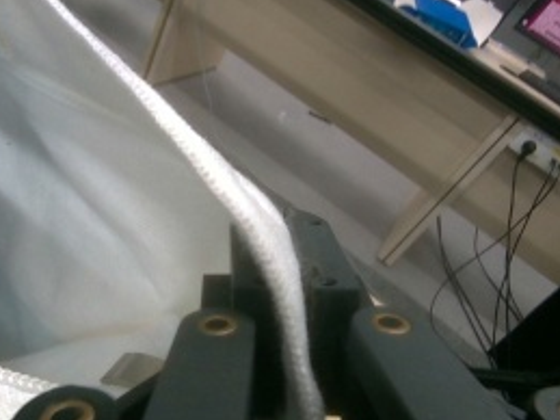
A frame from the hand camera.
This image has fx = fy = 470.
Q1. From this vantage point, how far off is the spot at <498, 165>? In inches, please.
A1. I'd estimate 61.0 in.

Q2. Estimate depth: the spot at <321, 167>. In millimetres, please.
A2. Roughly 2208 mm.

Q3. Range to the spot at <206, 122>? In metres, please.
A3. Looks like 2.003 m.

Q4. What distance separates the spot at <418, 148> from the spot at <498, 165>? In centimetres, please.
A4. It comes to 24.6 cm.

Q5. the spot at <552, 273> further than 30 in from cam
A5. yes

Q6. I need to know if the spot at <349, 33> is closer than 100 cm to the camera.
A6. no

